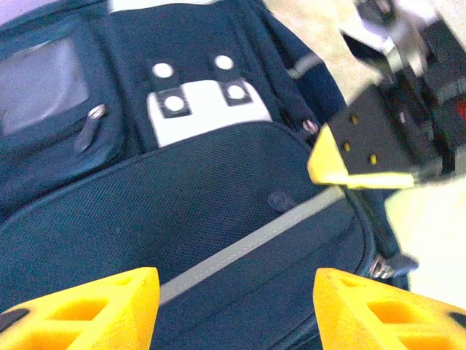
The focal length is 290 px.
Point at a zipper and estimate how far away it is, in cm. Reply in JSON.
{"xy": [84, 138], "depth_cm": 22.7}
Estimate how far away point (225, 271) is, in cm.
17.4
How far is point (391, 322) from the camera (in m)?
0.071
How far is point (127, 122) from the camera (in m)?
0.235
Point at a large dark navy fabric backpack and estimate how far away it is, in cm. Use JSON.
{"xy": [161, 119], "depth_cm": 23.5}
